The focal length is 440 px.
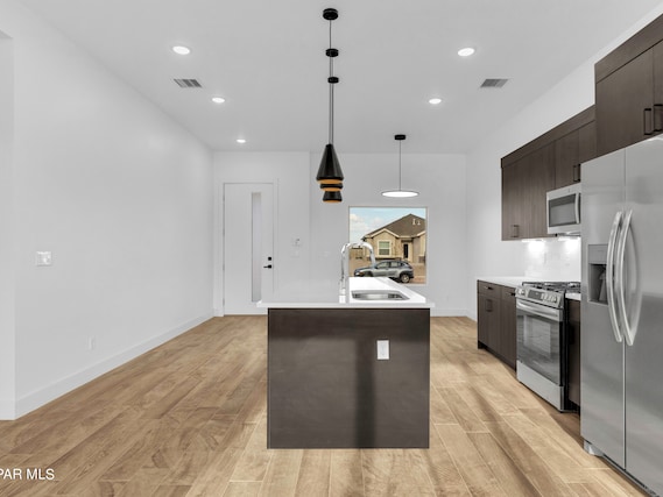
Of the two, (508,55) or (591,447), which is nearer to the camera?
(591,447)

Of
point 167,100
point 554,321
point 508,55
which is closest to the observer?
point 554,321

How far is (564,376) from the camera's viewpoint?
3155 millimetres

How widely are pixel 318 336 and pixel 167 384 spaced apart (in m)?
1.99

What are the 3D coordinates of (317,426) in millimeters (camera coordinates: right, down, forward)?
(-82, 1072, 2629)

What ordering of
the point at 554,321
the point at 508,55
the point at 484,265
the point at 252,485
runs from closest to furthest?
the point at 252,485 → the point at 554,321 → the point at 508,55 → the point at 484,265

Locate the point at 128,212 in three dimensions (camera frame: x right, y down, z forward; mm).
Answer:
(-2163, -386, 4740)

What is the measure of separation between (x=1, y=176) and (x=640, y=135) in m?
4.02

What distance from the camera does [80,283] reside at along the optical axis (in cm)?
389

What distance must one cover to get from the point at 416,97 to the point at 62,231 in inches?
149

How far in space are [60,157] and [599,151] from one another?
13.1ft

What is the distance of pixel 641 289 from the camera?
2.03 meters

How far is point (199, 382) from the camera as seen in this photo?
3.99 meters

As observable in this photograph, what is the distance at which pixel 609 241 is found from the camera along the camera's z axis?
220 cm

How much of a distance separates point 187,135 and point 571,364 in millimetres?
5672

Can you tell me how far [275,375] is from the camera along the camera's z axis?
2.62 meters

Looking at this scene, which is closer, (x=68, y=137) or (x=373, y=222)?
(x=68, y=137)

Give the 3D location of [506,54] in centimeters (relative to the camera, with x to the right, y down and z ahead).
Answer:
(156, -174, 384)

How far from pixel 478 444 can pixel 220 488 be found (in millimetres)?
1533

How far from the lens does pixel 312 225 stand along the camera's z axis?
786cm

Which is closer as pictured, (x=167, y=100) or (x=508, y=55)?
(x=508, y=55)

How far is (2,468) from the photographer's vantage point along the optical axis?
243 cm

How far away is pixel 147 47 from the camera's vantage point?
12.6 feet
